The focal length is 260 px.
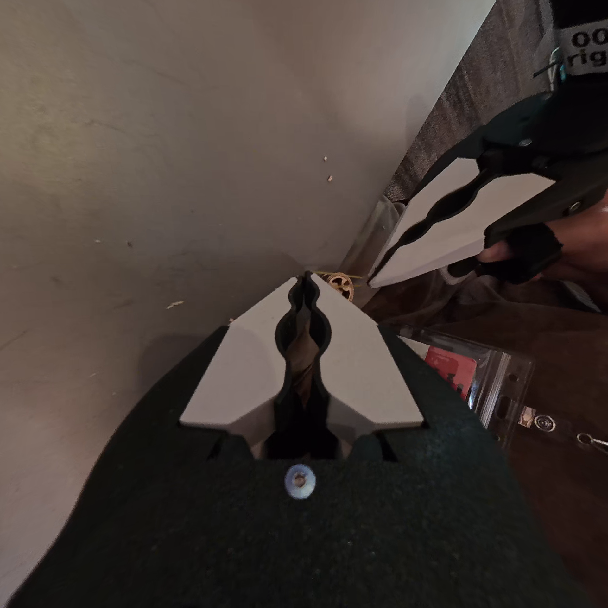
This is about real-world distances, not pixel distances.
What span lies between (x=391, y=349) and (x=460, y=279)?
0.122 metres

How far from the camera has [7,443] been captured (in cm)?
9.4

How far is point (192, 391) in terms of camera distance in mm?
72

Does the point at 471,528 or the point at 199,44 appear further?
the point at 199,44

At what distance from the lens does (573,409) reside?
169mm

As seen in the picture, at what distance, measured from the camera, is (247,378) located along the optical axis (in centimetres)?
7.6

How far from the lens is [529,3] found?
1527 mm

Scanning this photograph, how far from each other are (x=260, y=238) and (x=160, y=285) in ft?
0.176

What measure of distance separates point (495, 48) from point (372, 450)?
7.296 feet

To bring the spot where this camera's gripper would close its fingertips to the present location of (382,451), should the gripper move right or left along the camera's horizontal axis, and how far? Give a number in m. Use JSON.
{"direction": "right", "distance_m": 0.018}

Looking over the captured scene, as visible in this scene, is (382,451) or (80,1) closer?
(382,451)

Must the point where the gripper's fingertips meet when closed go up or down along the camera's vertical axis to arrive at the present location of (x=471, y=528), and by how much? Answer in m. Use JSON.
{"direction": "down", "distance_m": 0.053}

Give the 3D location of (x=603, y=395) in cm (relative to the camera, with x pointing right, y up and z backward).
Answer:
(19.4, -6.0, -16.6)

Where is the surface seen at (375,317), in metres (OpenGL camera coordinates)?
(0.060, -0.011, -0.213)

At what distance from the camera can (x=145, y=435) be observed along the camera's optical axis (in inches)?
2.40

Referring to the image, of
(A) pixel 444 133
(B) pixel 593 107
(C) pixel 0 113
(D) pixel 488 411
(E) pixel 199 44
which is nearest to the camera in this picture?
(C) pixel 0 113

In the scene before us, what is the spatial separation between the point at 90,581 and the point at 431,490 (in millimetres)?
58

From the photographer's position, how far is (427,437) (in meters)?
0.061

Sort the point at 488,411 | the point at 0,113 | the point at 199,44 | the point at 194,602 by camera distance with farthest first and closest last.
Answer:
1. the point at 488,411
2. the point at 199,44
3. the point at 0,113
4. the point at 194,602

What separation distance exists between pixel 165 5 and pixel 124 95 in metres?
0.041

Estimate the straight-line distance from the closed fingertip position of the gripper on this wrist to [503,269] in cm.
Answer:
12.5

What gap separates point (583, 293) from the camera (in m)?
0.226

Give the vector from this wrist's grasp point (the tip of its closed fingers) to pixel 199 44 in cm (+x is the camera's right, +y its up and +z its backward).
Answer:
(-4.6, 9.8, 4.2)

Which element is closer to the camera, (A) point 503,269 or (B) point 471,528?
(B) point 471,528

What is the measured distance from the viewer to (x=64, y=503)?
10.6 cm

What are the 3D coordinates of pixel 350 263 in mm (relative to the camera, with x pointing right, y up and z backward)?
(33, 29, -182)

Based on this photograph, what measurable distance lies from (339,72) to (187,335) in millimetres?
172
